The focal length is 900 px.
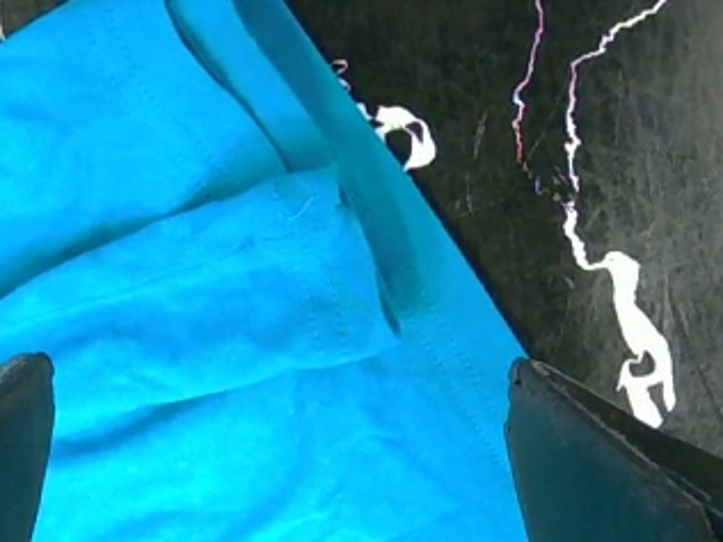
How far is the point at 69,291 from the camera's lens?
21.8cm

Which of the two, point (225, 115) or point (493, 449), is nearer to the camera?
point (225, 115)

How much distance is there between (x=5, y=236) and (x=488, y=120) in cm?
12.3

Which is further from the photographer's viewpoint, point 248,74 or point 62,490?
point 62,490

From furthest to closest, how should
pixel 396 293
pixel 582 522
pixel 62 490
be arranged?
pixel 62 490, pixel 396 293, pixel 582 522

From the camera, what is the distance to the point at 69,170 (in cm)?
21.4

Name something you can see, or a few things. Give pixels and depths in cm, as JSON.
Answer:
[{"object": "teal t-shirt", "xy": [115, 280], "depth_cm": 21.8}]

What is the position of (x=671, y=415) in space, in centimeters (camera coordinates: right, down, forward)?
(7.9, 3.7, 23.7)

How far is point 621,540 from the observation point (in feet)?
0.339

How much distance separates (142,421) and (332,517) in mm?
59

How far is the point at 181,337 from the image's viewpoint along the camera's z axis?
0.224 metres

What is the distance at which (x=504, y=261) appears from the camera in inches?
8.87

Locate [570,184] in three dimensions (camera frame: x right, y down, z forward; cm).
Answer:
(4.9, -2.1, 21.8)

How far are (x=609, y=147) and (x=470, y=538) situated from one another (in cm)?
11.2

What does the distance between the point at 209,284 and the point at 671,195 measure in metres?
0.113

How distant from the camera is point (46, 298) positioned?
218 millimetres

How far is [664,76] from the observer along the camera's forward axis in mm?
209

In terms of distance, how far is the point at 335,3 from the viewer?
20.6cm
